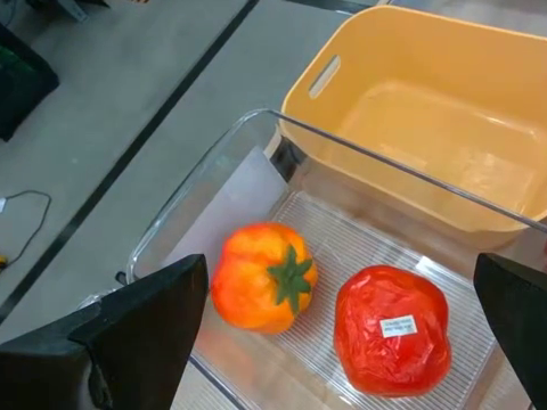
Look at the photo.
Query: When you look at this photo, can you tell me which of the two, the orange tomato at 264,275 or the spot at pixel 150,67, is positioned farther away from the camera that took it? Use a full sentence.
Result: Of the two, the orange tomato at 264,275 and the spot at pixel 150,67, the farther is the spot at pixel 150,67.
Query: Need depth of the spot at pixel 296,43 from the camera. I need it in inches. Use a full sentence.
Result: The distance between the lens and the spot at pixel 296,43 is 65.4in.
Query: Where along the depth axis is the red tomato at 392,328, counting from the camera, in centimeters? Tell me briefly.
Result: The depth of the red tomato at 392,328 is 20.9cm.
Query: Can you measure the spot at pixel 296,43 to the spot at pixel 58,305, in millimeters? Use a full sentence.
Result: Going straight from the spot at pixel 296,43 to the spot at pixel 58,305 covers 1477mm.
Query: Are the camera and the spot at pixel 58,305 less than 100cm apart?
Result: No.
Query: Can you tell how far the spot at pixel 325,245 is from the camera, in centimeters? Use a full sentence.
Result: Measured from the camera, the spot at pixel 325,245 is 31.6cm away.
